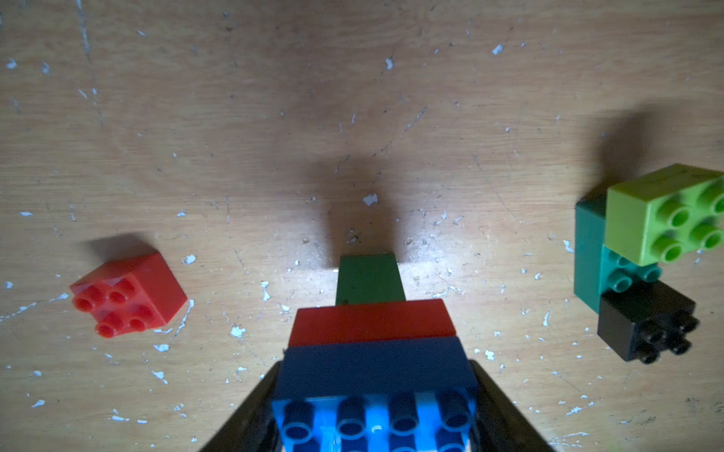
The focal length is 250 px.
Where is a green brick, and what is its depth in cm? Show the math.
Location: (664, 209)
Edges: (664, 168), (664, 261)
Size in pixels = 261 − 168 = 93 px
Physical size ≈ 4.1 cm
Depth = focal length × physical size ÷ size in pixels = 250 × 4.1 ÷ 93 = 11.0 cm
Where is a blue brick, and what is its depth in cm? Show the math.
Location: (322, 416)
Edges: (273, 397), (475, 393)
Size in pixels = √((475 − 273)² + (397 − 393)²) = 202 px
Physical size ≈ 5.6 cm
Depth = focal length × physical size ÷ size in pixels = 250 × 5.6 ÷ 202 = 6.9 cm
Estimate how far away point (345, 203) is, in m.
0.130
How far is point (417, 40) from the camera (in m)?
0.103
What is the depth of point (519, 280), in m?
0.160
